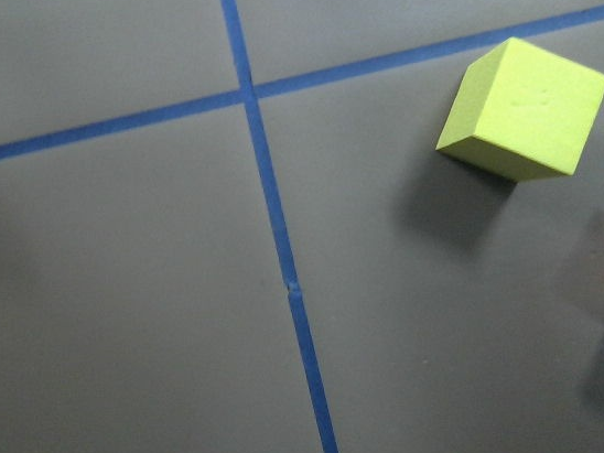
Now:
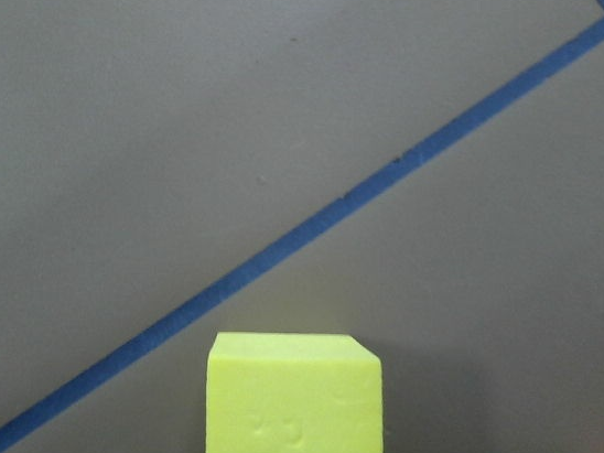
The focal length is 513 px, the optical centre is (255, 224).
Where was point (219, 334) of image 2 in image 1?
[470, 66]
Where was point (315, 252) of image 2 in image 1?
[549, 40]
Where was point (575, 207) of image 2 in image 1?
out of view
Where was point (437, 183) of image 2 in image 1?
out of view
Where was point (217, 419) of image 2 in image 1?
[504, 74]
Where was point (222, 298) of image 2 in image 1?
[478, 45]
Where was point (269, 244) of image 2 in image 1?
[522, 22]
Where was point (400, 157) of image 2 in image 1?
out of view
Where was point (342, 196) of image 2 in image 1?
[580, 11]
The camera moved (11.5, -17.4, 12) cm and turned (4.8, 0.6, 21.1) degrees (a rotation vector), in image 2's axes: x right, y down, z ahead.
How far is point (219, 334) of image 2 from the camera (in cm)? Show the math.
In image 1: (470, 66)
Lens distortion: small
Corrected for the turn = (470, 66) rotated by (-4.8, -0.6, -21.1) degrees = (397, 48)
Parallax in y = 48 - 334 = -286 px
Pixels from centre = 48 - 224 = -176 px
Depth = (focal length * move down - pixels from centre * move ahead) / parallax = (513 * (-17.4) - (-176) * 12) / (-286) = (-8926.2 - (-2112)) / (-286) = -6814.2 / (-286) = 23.8 cm
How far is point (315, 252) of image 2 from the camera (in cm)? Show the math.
In image 1: (549, 40)
Lens distortion: small
Corrected for the turn = (549, 40) rotated by (-4.8, -0.6, -21.1) degrees = (458, -1)
Parallax in y = -1 - 252 = -253 px
Pixels from centre = -1 - 224 = -225 px
Depth = (focal length * move down - pixels from centre * move ahead) / parallax = (513 * (-17.4) - (-225) * 12) / (-253) = (-8926.2 - (-2700)) / (-253) = -6226.2 / (-253) = 24.6 cm
